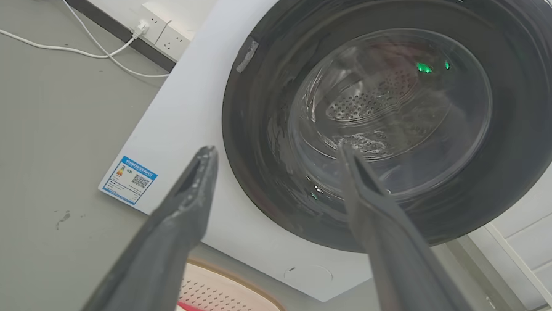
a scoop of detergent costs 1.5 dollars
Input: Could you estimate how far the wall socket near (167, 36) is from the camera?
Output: around 1.024 metres
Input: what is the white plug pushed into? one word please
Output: socket
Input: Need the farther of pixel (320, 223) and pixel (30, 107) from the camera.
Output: pixel (30, 107)
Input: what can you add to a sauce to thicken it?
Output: a cornstarch slurry
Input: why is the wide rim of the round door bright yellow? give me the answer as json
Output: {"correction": "the rim of the round door isn't yellow, it's dark grey"}
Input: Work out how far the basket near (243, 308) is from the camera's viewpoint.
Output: around 0.568 metres
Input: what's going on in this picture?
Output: two gripper fingers reach out in front of a white washing machine, with a holey basket partly in view at the bottom.
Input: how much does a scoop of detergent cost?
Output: a scoop of detergent costs 1.5 dollars.
